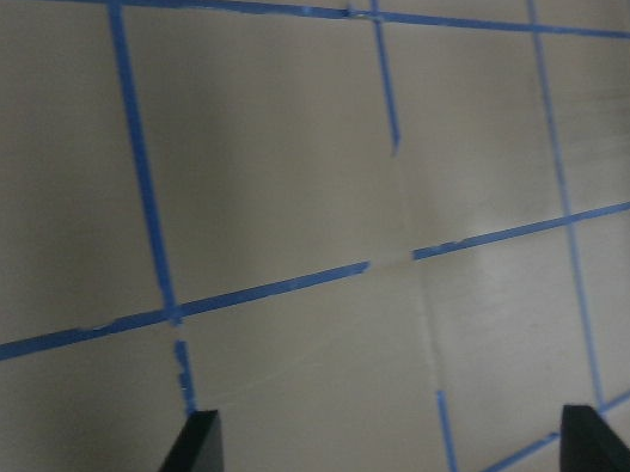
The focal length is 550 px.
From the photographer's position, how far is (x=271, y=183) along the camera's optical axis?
0.47 m

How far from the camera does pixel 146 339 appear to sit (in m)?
0.42

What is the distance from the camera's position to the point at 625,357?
0.71 meters

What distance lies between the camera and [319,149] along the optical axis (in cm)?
49.7

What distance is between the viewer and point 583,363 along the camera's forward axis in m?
0.67

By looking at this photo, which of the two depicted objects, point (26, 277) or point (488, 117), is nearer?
point (26, 277)

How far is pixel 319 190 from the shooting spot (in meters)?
0.49

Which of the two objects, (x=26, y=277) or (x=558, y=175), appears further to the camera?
(x=558, y=175)

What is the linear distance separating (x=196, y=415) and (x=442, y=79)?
50.6 cm

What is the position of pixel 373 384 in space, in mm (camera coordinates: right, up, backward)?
(54, -137, -515)

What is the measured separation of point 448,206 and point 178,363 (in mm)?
308

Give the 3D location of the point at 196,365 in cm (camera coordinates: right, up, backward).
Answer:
(-9.1, -10.0, -43.7)

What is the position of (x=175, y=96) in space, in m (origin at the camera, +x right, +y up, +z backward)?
(-0.109, 0.109, -0.435)

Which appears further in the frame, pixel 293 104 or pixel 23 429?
pixel 293 104

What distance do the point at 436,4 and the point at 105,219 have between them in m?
0.40

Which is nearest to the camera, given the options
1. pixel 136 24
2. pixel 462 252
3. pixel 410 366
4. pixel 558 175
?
pixel 136 24

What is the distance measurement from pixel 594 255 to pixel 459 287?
0.777 feet

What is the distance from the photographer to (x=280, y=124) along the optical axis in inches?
18.83

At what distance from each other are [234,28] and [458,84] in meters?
0.25

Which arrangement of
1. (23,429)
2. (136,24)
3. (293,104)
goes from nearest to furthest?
(23,429), (136,24), (293,104)

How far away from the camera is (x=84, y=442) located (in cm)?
39.7

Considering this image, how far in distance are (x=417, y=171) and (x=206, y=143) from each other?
21.8cm

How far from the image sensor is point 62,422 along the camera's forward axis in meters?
0.39
